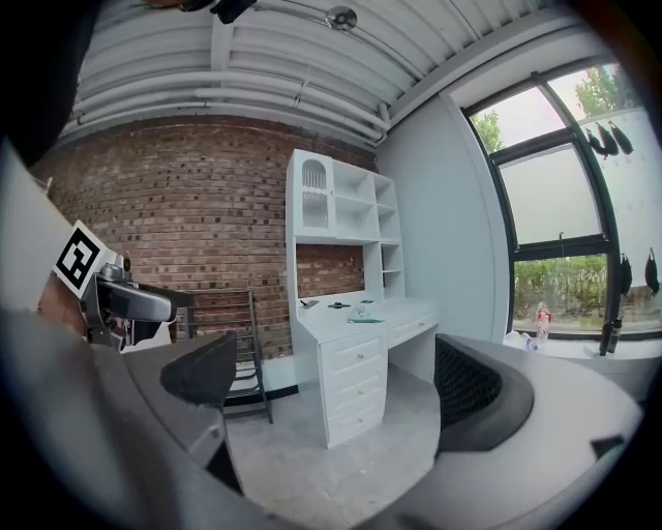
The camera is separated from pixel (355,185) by 146.9 centimetres.
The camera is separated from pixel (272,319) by 113.5 centimetres.
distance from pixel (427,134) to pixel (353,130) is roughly 80.1 centimetres
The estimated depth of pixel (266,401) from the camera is 82.3 centimetres.
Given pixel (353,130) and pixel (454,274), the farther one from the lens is pixel (353,130).
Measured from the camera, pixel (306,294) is 127.6 centimetres away.
